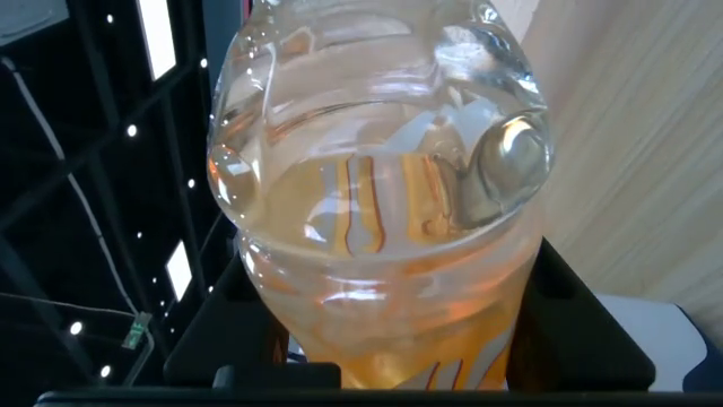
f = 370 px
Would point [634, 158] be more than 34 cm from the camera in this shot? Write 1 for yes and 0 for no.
0
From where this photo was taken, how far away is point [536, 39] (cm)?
36.6 cm
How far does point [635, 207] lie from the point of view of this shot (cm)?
21.0 cm
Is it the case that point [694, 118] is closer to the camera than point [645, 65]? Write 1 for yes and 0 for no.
1
